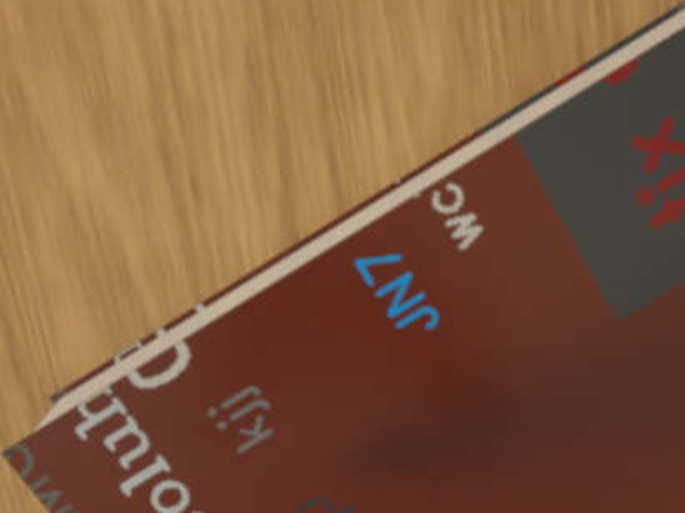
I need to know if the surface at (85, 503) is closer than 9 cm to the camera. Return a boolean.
false
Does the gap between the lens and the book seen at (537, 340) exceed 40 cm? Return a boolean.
false
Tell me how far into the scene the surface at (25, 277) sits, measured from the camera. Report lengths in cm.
16.8 cm
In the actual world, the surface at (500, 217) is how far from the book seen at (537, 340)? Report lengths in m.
0.026 m
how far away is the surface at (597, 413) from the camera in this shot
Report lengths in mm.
151 mm
